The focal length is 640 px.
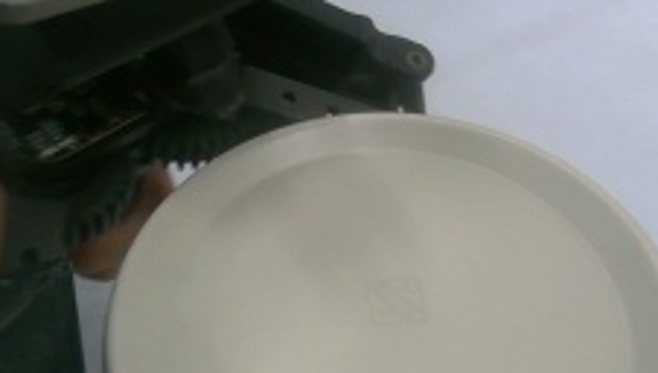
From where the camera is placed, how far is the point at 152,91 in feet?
0.400

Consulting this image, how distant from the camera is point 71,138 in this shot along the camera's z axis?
0.112 metres

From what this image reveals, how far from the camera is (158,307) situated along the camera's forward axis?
7.9 cm

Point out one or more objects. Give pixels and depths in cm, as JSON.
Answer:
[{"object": "lid", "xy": [391, 333], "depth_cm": 7.8}]

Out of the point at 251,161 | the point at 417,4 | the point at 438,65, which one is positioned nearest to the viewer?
the point at 251,161

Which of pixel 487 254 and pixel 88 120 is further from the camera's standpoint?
pixel 88 120

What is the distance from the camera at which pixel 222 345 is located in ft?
0.251

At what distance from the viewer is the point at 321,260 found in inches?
3.35

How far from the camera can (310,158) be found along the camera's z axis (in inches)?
3.80

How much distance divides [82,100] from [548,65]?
1.146ft

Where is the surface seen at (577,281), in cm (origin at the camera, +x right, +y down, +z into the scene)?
(3.3, 1.3, 8.4)

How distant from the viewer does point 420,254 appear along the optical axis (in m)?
0.086

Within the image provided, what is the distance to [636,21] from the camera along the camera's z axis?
0.441 metres

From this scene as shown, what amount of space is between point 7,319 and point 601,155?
1.085 ft

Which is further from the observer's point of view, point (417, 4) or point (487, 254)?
point (417, 4)

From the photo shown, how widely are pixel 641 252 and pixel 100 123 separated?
0.091 meters

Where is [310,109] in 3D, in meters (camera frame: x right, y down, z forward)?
(-0.004, -0.016, 0.140)

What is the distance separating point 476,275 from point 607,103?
331 millimetres
